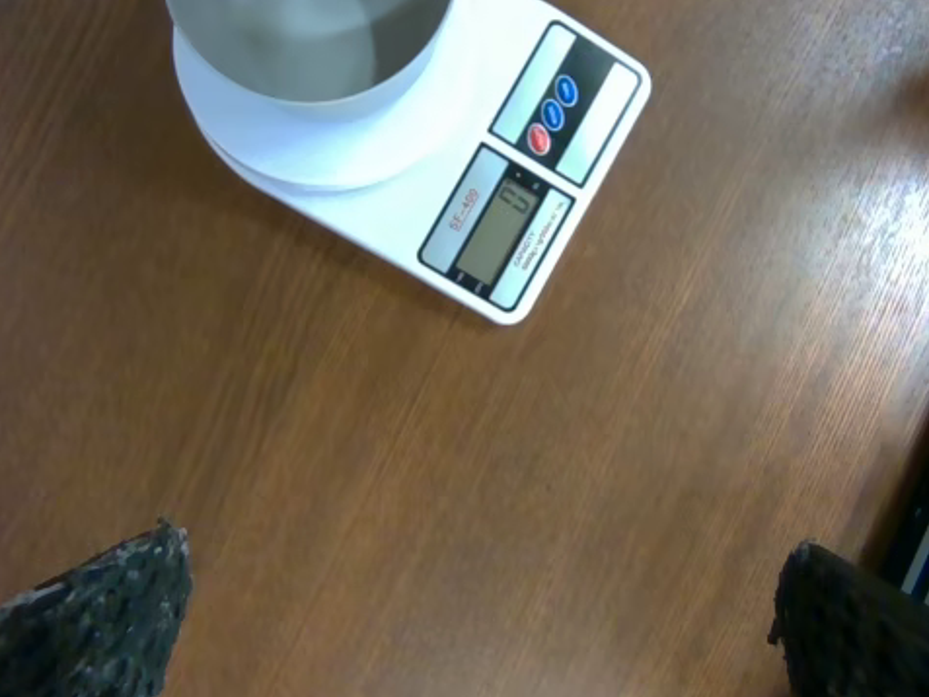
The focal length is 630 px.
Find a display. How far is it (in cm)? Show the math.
Pixel: (513, 205)
Endpoints: (472, 275), (523, 187)
Span in the image = √((523 − 472)² + (275 − 187)²) = 102 px
Real span ≈ 5.1 cm
Depth = focal length × real span ÷ span in the image = 630 × 5.1 ÷ 102 = 31.5 cm
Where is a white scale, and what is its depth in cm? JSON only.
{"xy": [456, 180], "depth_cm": 31.3}
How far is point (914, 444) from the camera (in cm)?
33.4
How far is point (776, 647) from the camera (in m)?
0.326
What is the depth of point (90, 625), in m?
0.072
